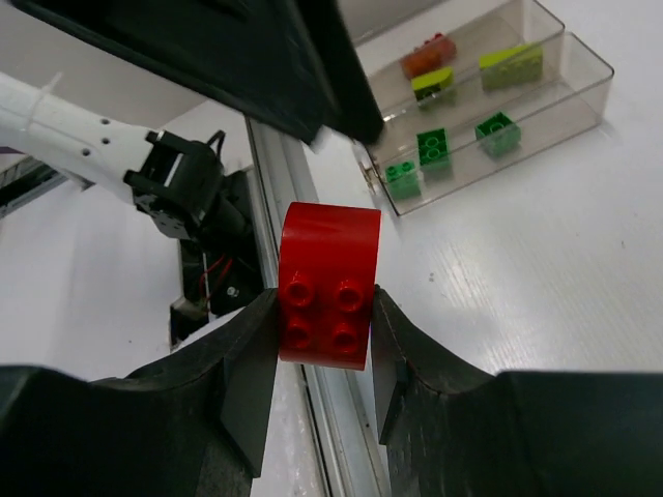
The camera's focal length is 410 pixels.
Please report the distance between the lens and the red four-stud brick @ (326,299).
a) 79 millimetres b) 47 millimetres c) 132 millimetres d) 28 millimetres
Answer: c) 132 millimetres
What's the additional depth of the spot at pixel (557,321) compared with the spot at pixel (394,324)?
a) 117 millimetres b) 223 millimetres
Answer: b) 223 millimetres
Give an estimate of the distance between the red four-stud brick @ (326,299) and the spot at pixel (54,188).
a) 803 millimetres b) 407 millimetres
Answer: a) 803 millimetres
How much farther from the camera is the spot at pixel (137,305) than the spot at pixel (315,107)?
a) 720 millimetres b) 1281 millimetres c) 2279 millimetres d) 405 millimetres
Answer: d) 405 millimetres
